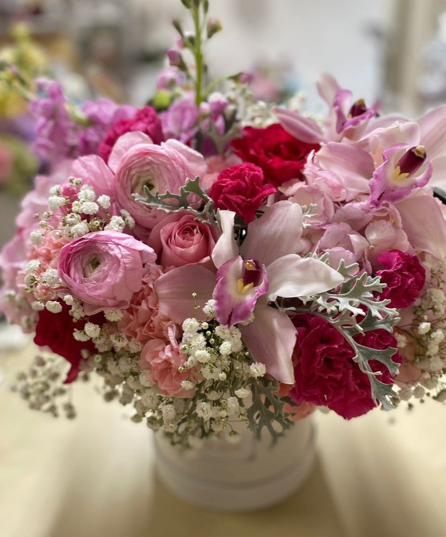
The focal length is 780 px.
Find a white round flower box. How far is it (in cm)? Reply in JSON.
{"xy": [238, 468], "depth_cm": 66.2}
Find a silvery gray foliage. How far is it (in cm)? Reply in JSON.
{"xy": [358, 323], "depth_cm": 50.7}
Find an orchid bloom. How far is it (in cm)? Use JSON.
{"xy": [252, 284], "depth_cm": 50.4}
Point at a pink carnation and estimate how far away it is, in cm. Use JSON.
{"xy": [145, 311], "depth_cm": 52.9}
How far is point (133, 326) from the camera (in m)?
0.534
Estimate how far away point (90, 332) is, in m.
0.520
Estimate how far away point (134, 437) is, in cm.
76.1
